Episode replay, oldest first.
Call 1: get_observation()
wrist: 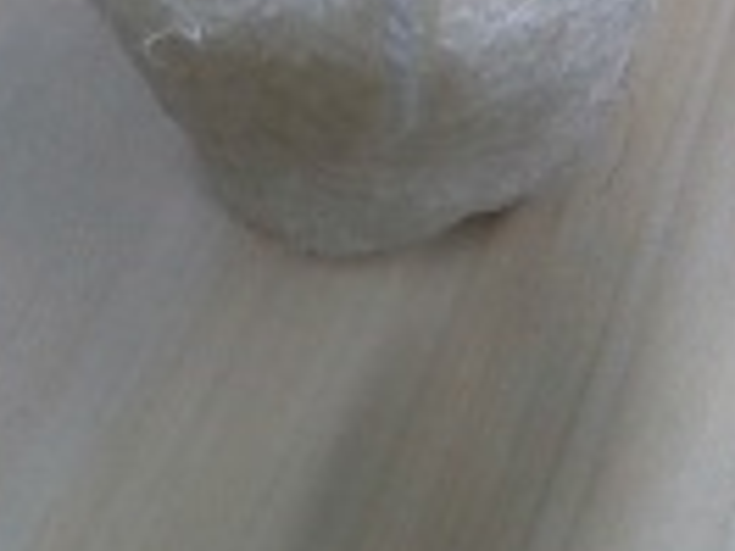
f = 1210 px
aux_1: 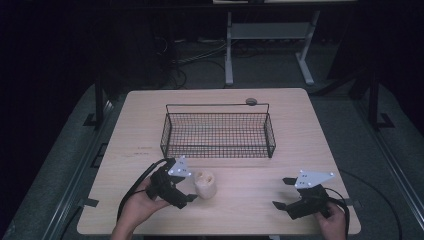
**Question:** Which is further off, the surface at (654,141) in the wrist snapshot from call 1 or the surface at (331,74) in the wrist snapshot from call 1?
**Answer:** The surface at (654,141) in the wrist snapshot from call 1

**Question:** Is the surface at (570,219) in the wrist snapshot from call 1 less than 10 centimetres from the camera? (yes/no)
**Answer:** No

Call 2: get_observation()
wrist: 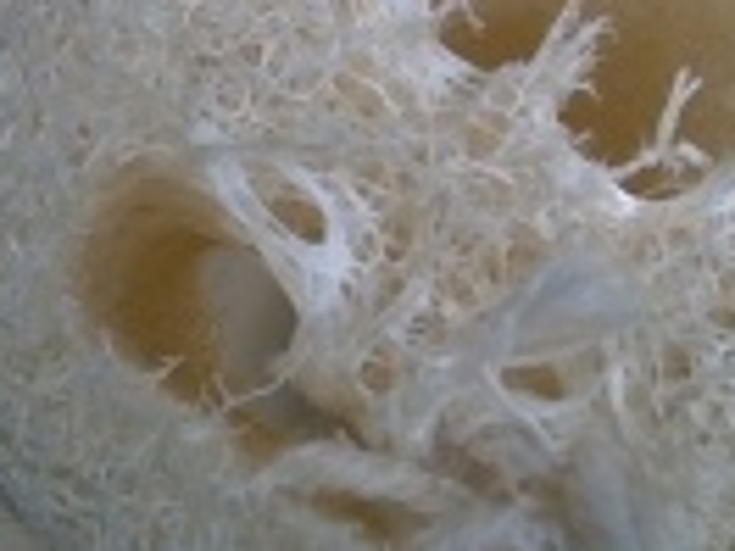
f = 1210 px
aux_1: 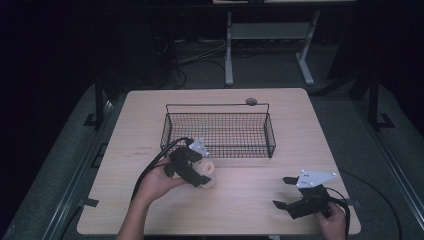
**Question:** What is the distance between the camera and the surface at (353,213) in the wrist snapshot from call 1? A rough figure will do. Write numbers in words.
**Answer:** Fifteen centimetres

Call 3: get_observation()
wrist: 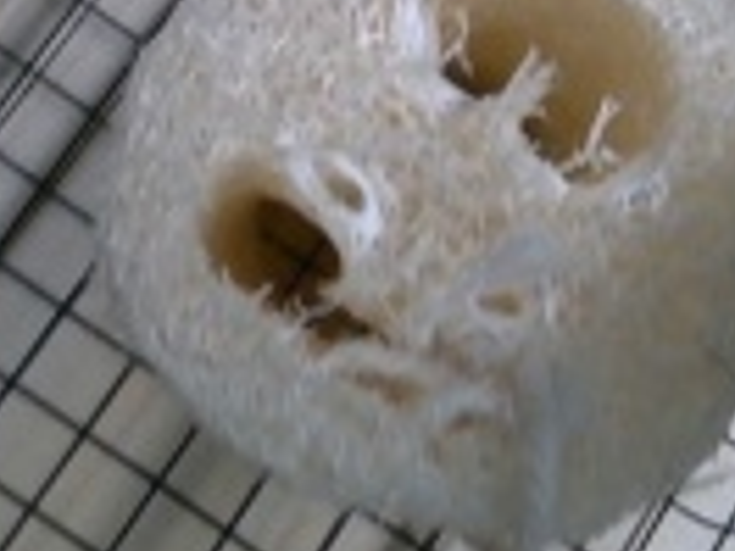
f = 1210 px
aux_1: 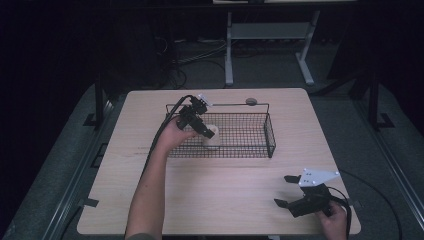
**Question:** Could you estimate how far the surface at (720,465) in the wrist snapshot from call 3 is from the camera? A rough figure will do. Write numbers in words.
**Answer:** Nineteen centimetres

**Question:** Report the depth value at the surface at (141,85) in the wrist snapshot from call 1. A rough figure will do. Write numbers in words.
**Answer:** Eighteen centimetres

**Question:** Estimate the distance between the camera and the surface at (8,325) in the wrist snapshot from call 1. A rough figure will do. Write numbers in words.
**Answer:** Seventeen centimetres

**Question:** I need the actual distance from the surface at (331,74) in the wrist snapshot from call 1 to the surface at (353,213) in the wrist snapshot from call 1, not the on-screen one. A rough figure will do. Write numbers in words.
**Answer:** Five centimetres

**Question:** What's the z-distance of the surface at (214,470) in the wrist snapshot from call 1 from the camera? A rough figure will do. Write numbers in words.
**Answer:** Seventeen centimetres

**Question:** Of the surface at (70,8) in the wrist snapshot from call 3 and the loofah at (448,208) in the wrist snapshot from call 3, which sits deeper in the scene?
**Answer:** The surface at (70,8) in the wrist snapshot from call 3

